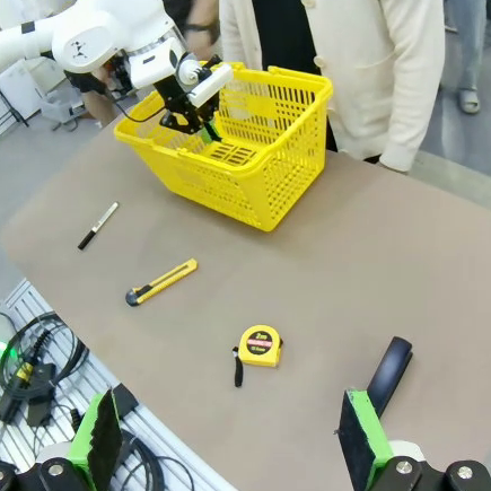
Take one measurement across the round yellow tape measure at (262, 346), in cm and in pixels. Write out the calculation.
Actual span ≈ 7.4 cm
Endpoints: (236, 362), (279, 337)
Span in the image = √((279 - 236)² + (362 - 337)²) = 50 px
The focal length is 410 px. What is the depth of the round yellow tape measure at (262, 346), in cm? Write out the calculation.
Distance from the camera = focal length × actual span / span in the image = 410 × 7.4 / 50 = 60.7 cm
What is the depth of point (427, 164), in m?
1.854
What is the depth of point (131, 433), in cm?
72.7
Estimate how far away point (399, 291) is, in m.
0.581
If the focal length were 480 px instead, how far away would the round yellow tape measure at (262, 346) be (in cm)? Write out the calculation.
Distance from the camera = focal length × actual span / span in the image = 480 × 7.4 / 50 = 71.0 cm
